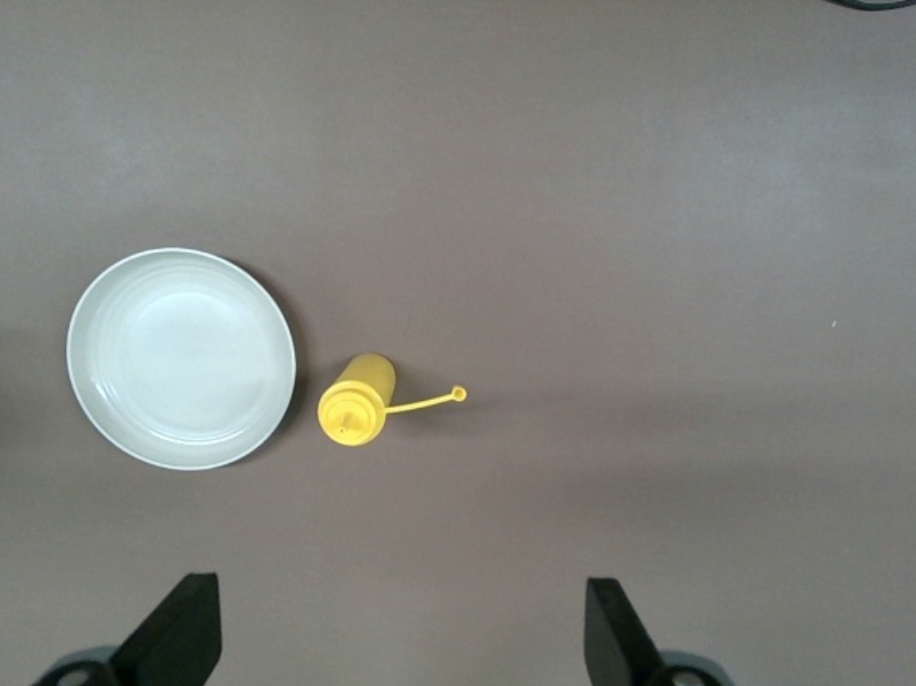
* **remaining stroke from fingertips to the yellow squeeze bottle near x=353, y=406:** 26.9 centimeters.
* **the yellow squeeze bottle near x=353, y=406 horizontal offset from tool tip:** Left: 5.2 centimeters.
